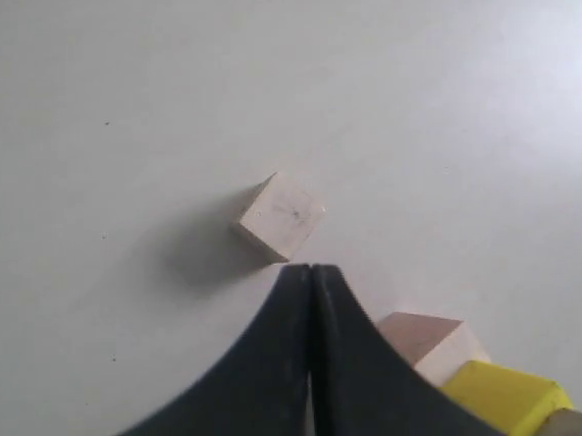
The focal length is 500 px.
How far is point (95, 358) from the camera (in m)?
0.285
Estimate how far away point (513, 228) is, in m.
0.399
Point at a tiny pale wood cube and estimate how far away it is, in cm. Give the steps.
Location: (283, 214)
Endpoints: (253, 199), (305, 238)
Span in pixels = √((305 − 253)² + (238 − 199)²) = 65 px
Real span ≈ 3.9 cm
Depth = focal length × real span / span in pixels = 500 × 3.9 / 65 = 30.0 cm
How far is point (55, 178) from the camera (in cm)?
29.9
